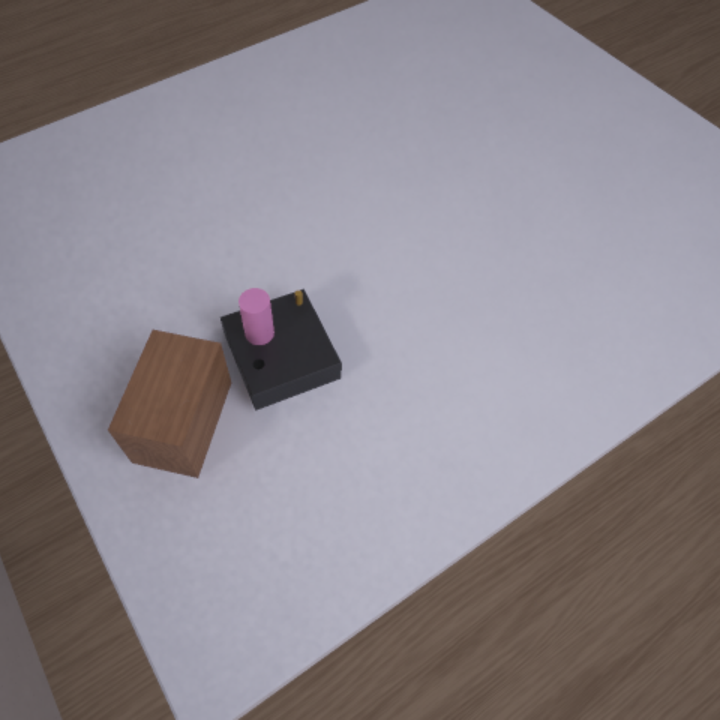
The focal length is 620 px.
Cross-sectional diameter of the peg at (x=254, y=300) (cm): 2.4
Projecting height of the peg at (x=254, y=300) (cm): 4.6
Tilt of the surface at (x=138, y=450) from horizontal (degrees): 90
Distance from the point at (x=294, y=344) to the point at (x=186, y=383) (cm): 10.2
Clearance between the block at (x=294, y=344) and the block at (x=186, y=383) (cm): 1.0
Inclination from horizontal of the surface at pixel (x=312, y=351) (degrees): 0
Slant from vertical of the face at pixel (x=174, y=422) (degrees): 90
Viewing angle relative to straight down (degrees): 31
